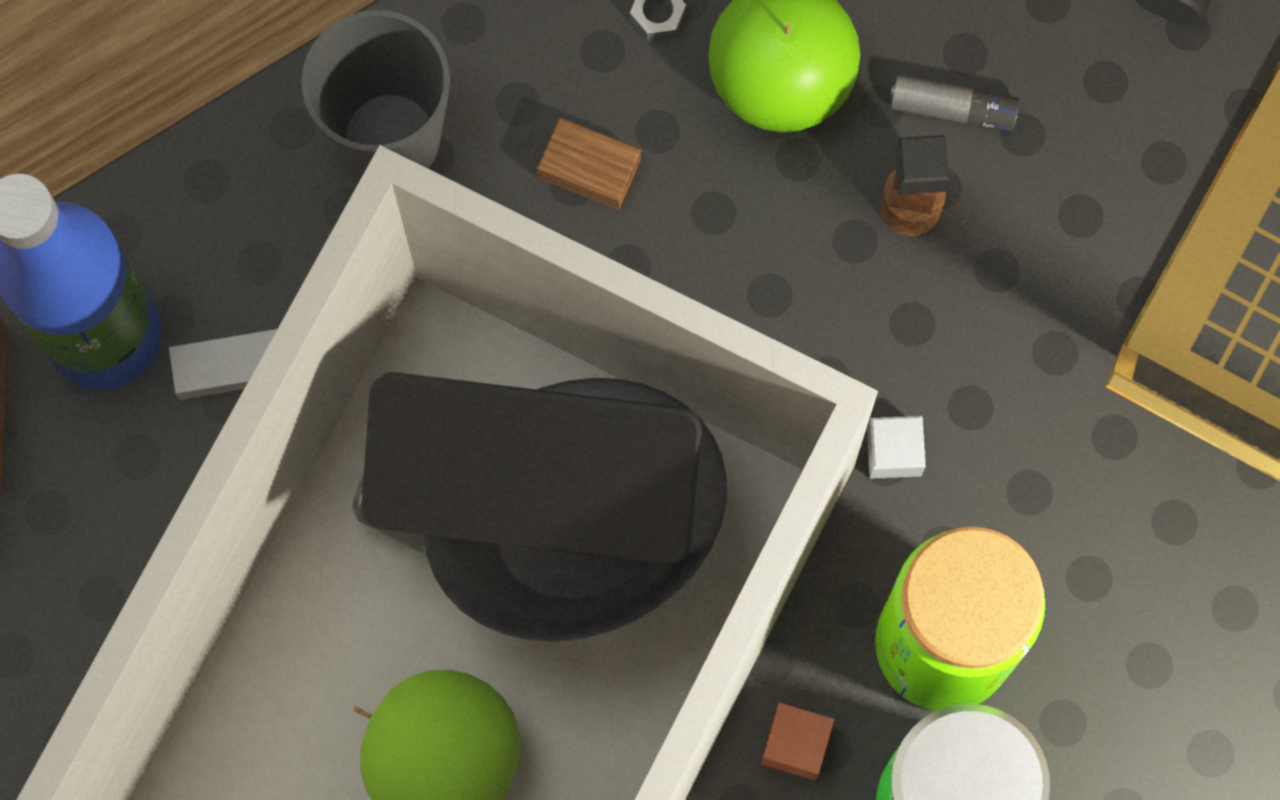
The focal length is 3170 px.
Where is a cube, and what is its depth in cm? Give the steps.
Position in the image: (896, 447)
Edges: (894, 417), (897, 476)
Apparent size = sqrt((897 - 894)**2 + (476 - 417)**2) = 59 px
Physical size ~ 3.0 cm
Distance from the camera = focal length * physical size / apparent size = 3170 * 3.0 / 59 = 161.2 cm
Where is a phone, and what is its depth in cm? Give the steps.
Position in the image: (531, 468)
Edges: (365, 448), (695, 488)
Apparent size = sqrt((695 - 365)**2 + (488 - 448)**2) = 332 px
Physical size ~ 15.8 cm
Distance from the camera = focal length * physical size / apparent size = 3170 * 15.8 / 332 = 150.9 cm
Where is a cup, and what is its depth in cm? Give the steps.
Position in the image: (378, 87)
Edges: (305, 101), (449, 83)
Apparent size = sqrt((449 - 305)**2 + (101 - 83)**2) = 145 px
Physical size ~ 7.2 cm
Distance from the camera = focal length * physical size / apparent size = 3170 * 7.2 / 145 = 157.4 cm
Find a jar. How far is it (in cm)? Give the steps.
Position in the image: (959, 618)
Edges: (893, 589), (1027, 650)
Apparent size = sqrt((1027 - 893)**2 + (650 - 589)**2) = 147 px
Physical size ~ 6.9 cm
Distance from the camera = focal length * physical size / apparent size = 3170 * 6.9 / 147 = 148.8 cm
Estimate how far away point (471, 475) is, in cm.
150.5
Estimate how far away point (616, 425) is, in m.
1.489
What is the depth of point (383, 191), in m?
1.483
